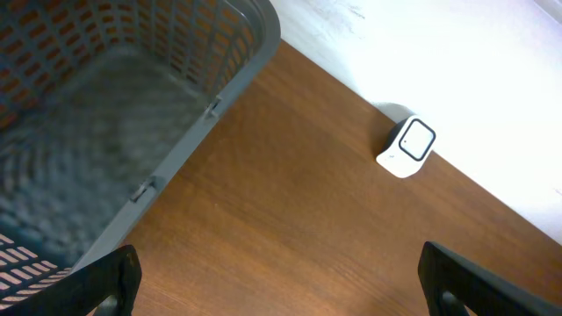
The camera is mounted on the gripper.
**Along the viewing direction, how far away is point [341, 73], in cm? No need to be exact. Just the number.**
71

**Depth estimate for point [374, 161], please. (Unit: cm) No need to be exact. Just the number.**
69

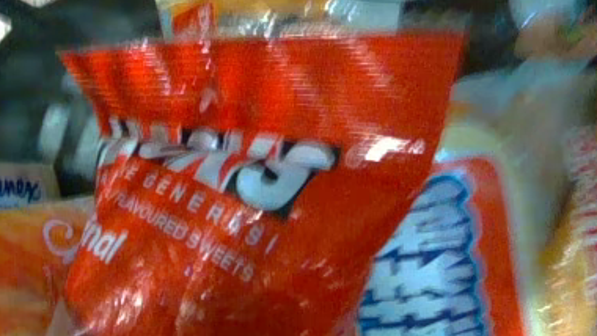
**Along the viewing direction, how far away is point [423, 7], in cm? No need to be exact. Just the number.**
12

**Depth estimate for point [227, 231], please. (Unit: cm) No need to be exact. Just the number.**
10

